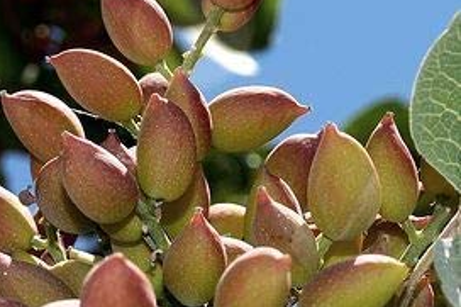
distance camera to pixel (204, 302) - 46.7 centimetres
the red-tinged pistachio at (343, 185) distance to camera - 47.1 centimetres
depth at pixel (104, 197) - 47.8 centimetres
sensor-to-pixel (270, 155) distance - 50.3 centimetres
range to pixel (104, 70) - 50.6 centimetres
